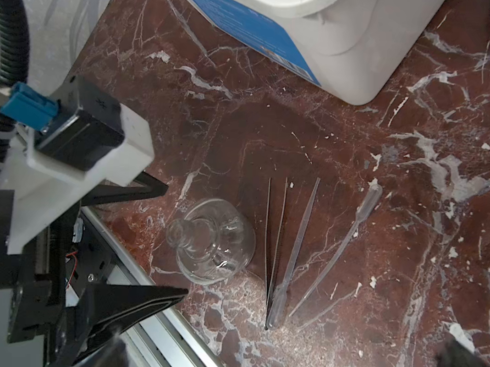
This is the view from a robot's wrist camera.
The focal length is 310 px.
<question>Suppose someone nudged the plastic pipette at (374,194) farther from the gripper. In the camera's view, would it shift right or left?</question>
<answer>right</answer>
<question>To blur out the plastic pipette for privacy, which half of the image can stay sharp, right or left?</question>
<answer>left</answer>
